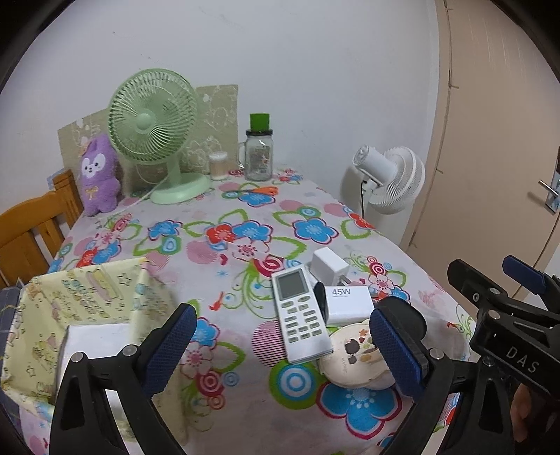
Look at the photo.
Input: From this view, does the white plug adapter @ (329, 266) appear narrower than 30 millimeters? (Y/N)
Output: N
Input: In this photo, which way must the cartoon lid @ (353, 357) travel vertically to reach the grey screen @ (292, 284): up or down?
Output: up
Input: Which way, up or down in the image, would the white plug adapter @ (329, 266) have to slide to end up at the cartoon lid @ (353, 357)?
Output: down
